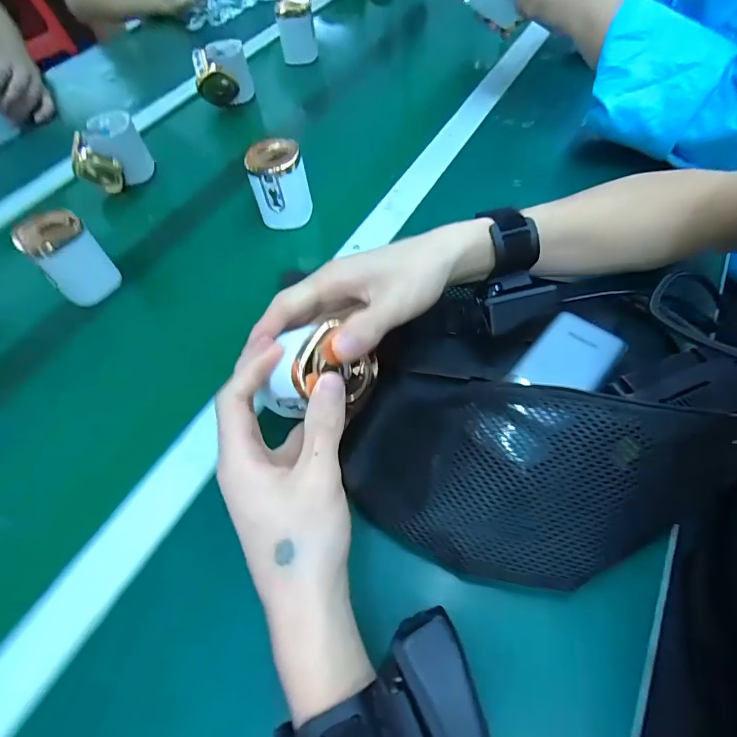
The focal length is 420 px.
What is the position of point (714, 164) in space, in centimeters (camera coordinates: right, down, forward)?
(34.9, -20.6, 42.7)

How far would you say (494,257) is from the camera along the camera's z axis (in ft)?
1.02

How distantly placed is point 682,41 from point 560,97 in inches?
6.69

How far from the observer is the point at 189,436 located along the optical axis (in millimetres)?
349

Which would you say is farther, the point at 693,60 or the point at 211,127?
the point at 211,127

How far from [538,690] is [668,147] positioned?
494 millimetres

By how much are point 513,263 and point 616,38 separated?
0.978ft

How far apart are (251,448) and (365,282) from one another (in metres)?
0.13

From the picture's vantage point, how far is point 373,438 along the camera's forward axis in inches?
12.39

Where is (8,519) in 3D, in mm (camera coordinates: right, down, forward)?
(-279, 117, 327)

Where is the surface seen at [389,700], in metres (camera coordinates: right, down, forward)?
(0.010, 0.153, 0.195)

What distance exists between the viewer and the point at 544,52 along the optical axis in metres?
0.61

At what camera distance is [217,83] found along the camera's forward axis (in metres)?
0.59

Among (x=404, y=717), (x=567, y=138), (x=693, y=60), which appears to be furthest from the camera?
(x=567, y=138)

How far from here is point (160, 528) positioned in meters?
0.32

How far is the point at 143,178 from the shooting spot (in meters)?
0.55

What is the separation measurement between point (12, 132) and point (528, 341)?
0.79m

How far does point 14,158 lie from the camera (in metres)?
0.64

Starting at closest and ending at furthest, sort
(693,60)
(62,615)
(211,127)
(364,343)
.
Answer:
(364,343)
(62,615)
(693,60)
(211,127)

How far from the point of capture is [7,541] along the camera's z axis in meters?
0.32

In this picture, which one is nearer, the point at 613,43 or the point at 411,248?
the point at 411,248

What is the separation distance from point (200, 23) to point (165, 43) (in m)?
0.17

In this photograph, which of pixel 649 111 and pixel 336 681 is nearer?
pixel 336 681
